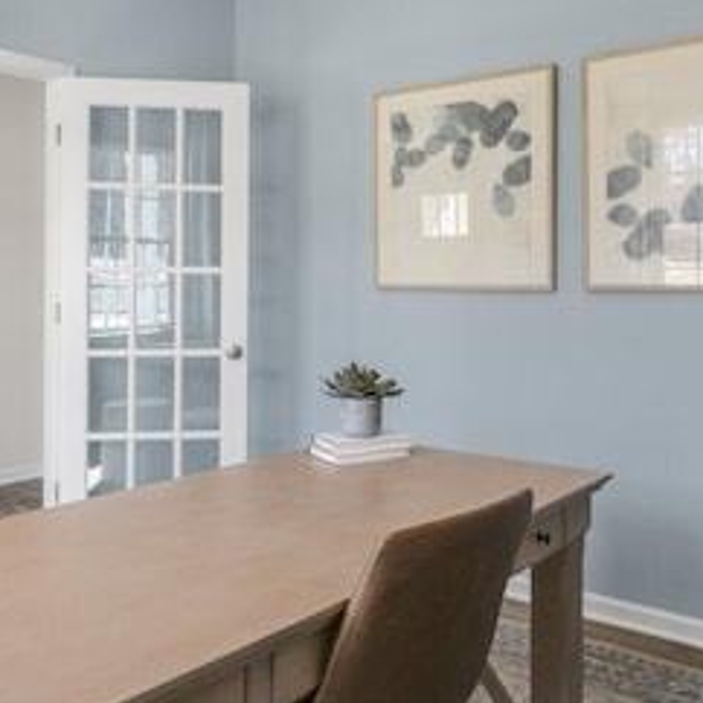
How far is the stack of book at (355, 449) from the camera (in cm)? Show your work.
Edges: (308, 449), (412, 450)
Physical size ≈ 25.6 cm
Apparent size = √((412 − 308)² + (450 − 449)²) = 104 px
Focal length ≈ 880 px
Depth = focal length × physical size ÷ apparent size = 880 × 25.6 ÷ 104 = 216.6 cm
